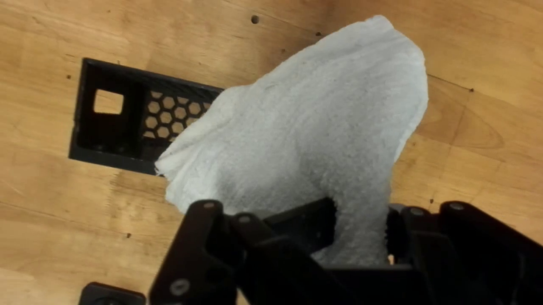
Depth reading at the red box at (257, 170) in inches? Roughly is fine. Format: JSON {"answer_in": null}
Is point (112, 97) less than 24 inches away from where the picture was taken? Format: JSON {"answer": true}
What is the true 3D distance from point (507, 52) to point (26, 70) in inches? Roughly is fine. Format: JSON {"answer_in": 23}
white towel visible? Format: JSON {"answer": true}
